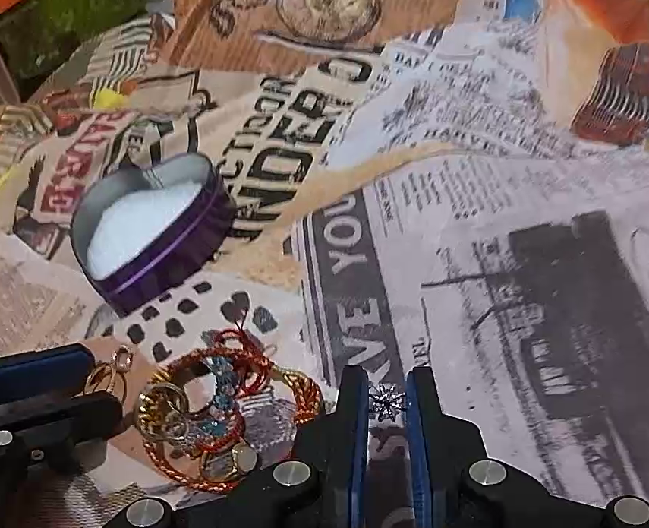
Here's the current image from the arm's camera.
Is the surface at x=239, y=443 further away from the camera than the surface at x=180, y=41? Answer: no
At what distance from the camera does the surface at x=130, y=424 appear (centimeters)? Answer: 16.1 cm.
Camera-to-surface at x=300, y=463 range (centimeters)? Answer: 8.1 cm or so.
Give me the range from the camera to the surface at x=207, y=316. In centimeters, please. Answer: Somewhere near 18.6 cm.
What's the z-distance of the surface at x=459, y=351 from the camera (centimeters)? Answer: It's 16.6 cm away.
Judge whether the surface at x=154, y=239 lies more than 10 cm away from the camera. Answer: yes
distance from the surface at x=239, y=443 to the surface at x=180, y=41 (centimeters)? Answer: Best guess: 52.6 cm.
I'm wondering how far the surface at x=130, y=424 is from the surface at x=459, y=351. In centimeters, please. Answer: Somewhere around 12.8 cm.
